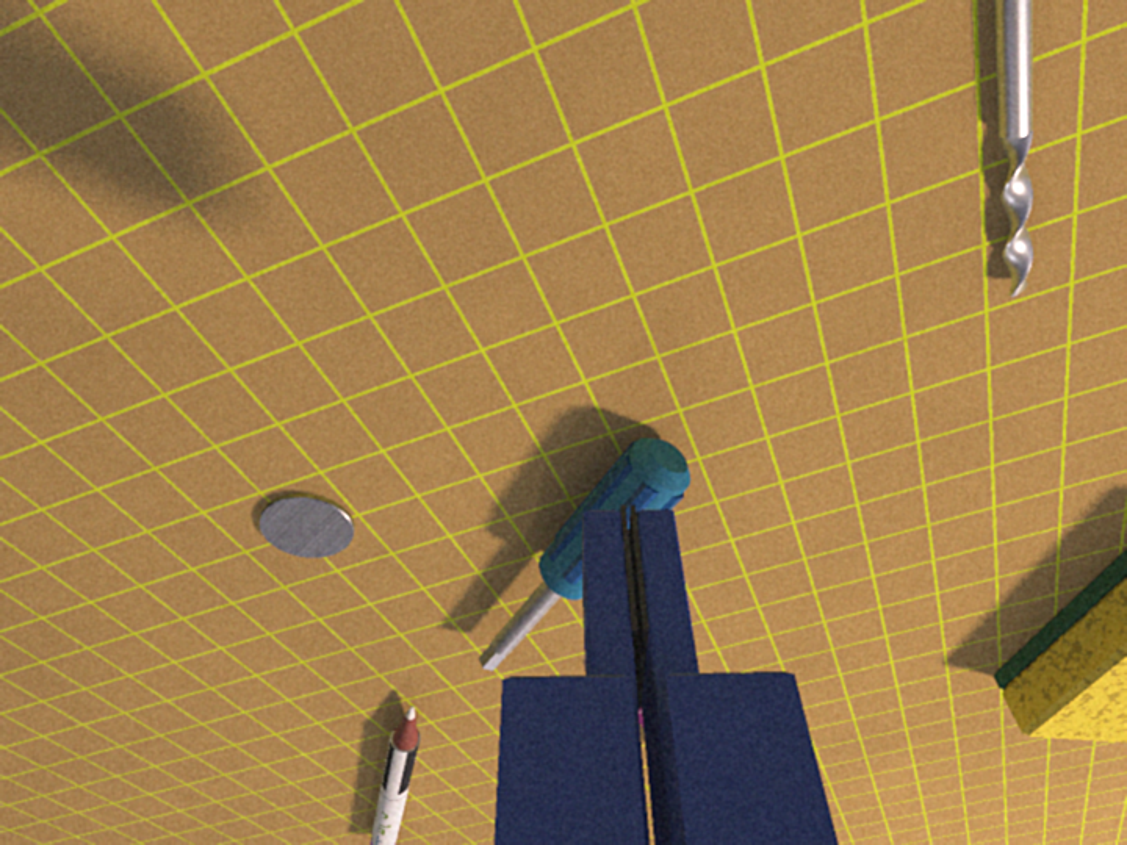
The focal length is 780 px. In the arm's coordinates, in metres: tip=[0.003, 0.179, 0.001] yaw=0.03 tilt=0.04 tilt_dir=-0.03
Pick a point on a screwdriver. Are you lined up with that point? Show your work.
Screwdriver: at (625, 482)
Where the gripper would land: (594, 329)
Offset right in the picture ≈ 0.007 m
Offset up in the picture ≈ -0.036 m
Picture right, in the arm's axes = (cos(yaw), sin(yaw)) = (cos(0.03), sin(0.03)) = (1.000, 0.030)
Picture up, in the arm's axes = (-sin(yaw), cos(yaw)) = (-0.030, 1.000)
Move = offset right * picture right + offset up * picture up = 0.007 * (1.000, 0.030) + (-0.036) * (-0.030, 1.000) = (0.008, -0.036) m
Goal = tip + move = (0.003, 0.179) + (0.008, -0.036) = (0.011, 0.143) m
Length of the move = sqrt(0.008^2 + (-0.036)^2) = 0.037 m
Lined up (within 0.02 m)? 0.037 >= 0.02, so no
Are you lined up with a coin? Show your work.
Coin: at (307, 524)
Where the gripper would land: (594, 329)
Offset right in the picture ≈ -0.079 m
Offset up in the picture ≈ -0.060 m
Picture right, in the arm's axes = (cos(yaw), sin(yaw)) = (cos(0.03), sin(0.03)) = (1.000, 0.030)
Picture up, in the arm's axes = (-sin(yaw), cos(yaw)) = (-0.030, 1.000)
Move = offset right * picture right + offset up * picture up = -0.079 * (1.000, 0.030) + (-0.060) * (-0.030, 1.000) = (-0.077, -0.062) m
Goal = tip + move = (0.003, 0.179) + (-0.077, -0.062) = (-0.074, 0.117) m
Length of the move = sqrt((-0.077)^2 + (-0.062)^2) = 0.099 m
Lined up (within 0.02 m)? 0.099 >= 0.02, so no
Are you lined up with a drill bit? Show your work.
Drill bit: at (1016, 129)
Where the gripper would land: (594, 329)
Offset right in the picture ≈ 0.078 m
Offset up in the picture ≈ 0.046 m
Picture right, in the arm's axes = (cos(yaw), sin(yaw)) = (cos(0.03), sin(0.03)) = (1.000, 0.030)
Picture up, in the arm's axes = (-sin(yaw), cos(yaw)) = (-0.030, 1.000)
Move = offset right * picture right + offset up * picture up = 0.078 * (1.000, 0.030) + 0.046 * (-0.030, 1.000) = (0.077, 0.048) m
Goal = tip + move = (0.003, 0.179) + (0.077, 0.048) = (0.080, 0.227) m
Length of the move = sqrt(0.077^2 + 0.048^2) = 0.091 m
Lined up (within 0.02 m)? 0.091 >= 0.02, so no
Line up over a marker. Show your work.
Marker: at (396, 780)
Where the gripper would land: (594, 329)
Offset right in the picture ≈ -0.075 m
Offset up in the picture ≈ -0.199 m
Picture right, in the arm's axes = (cos(yaw), sin(yaw)) = (cos(0.03), sin(0.03)) = (1.000, 0.030)
Picture up, in the arm's axes = (-sin(yaw), cos(yaw)) = (-0.030, 1.000)
Move = offset right * picture right + offset up * picture up = -0.075 * (1.000, 0.030) + (-0.199) * (-0.030, 1.000) = (-0.069, -0.201) m
Goal = tip + move = (0.003, 0.179) + (-0.069, -0.201) = (-0.066, -0.022) m
Length of the move = sqrt((-0.069)^2 + (-0.201)^2) = 0.213 m
Already lined up (within 0.02 m)? 0.213 >= 0.02, so no
